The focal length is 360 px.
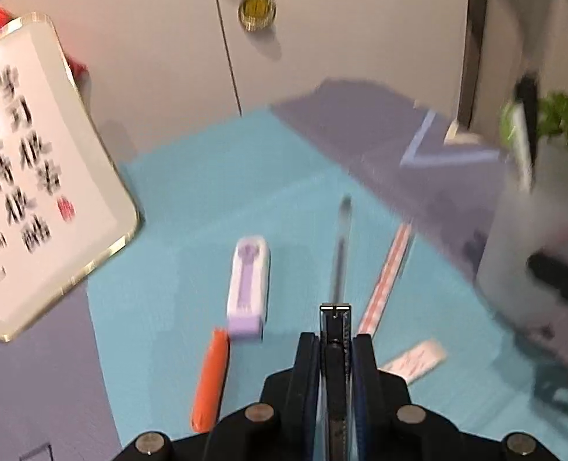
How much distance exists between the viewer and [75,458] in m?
0.17

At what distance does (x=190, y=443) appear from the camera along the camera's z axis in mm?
72

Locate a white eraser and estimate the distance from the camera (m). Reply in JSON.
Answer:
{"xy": [413, 357], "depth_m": 0.176}

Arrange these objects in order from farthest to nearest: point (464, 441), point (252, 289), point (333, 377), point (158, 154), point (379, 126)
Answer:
1. point (158, 154)
2. point (379, 126)
3. point (252, 289)
4. point (333, 377)
5. point (464, 441)

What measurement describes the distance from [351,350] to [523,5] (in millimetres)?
857

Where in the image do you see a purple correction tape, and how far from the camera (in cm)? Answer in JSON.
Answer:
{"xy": [248, 291], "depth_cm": 22.3}

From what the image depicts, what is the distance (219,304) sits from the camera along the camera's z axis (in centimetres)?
23.8

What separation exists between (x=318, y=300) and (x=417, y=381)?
0.08 metres

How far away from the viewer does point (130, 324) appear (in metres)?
0.24

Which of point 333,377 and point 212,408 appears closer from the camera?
point 333,377

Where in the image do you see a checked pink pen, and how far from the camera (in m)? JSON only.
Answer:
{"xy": [387, 275], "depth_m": 0.223}

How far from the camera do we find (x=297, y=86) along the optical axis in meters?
0.63

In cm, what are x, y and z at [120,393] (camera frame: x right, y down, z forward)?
(-11.1, 10.3, 20.0)

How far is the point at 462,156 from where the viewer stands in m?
0.31

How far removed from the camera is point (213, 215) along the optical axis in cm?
30.5

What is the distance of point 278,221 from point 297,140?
123 mm

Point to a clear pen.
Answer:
(340, 247)

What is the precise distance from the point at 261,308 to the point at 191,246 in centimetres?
9.7

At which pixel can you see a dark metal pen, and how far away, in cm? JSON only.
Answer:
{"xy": [337, 433], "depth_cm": 10.4}

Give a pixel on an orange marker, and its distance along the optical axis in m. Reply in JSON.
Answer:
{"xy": [210, 378], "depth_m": 0.188}

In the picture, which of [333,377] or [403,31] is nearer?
[333,377]

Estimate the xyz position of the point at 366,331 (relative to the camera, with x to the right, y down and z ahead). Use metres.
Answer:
(0.047, 0.059, 0.198)

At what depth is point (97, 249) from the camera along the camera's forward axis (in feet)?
0.93
